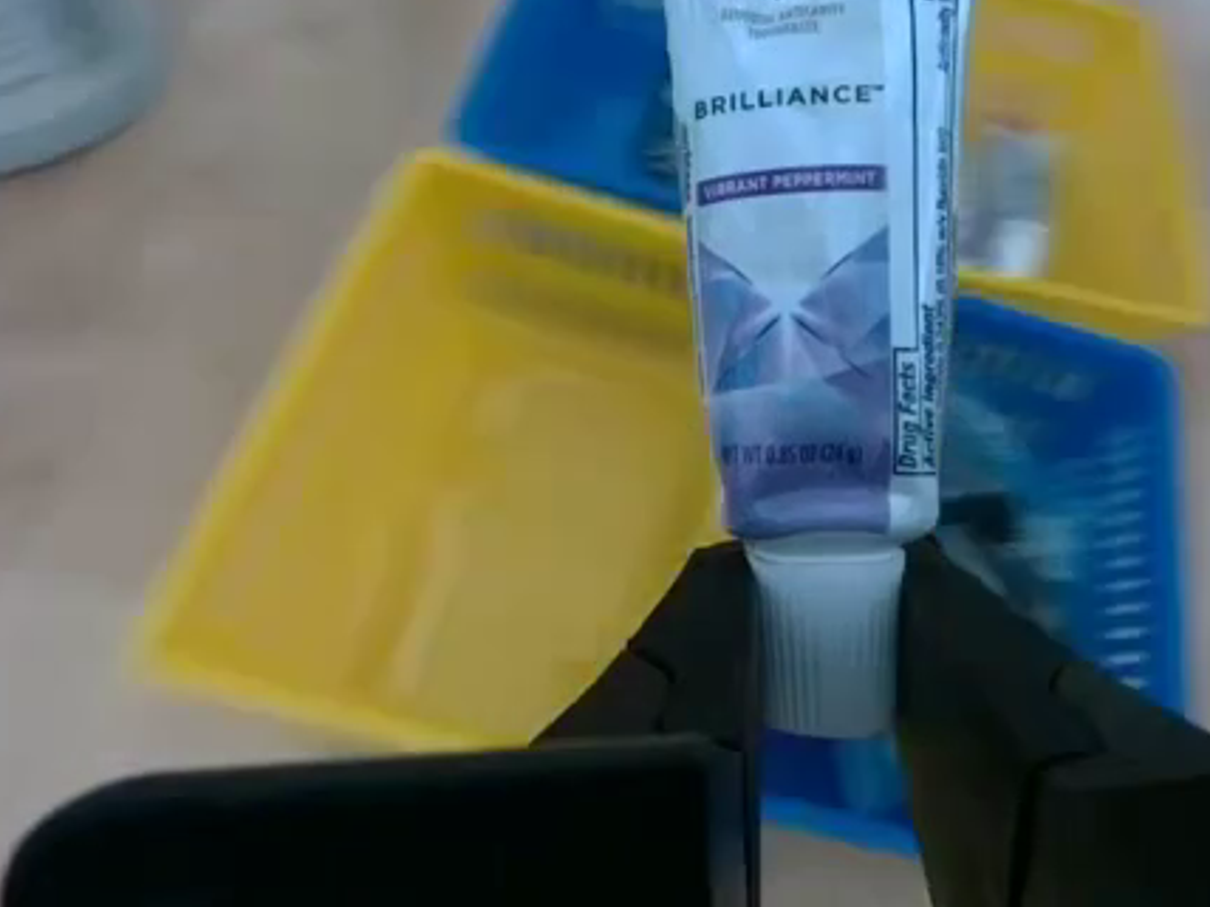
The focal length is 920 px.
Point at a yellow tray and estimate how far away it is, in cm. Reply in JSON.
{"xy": [459, 512], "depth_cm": 26.5}
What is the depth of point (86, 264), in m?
0.281
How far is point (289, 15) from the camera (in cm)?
34.6
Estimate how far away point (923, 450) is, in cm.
9.4
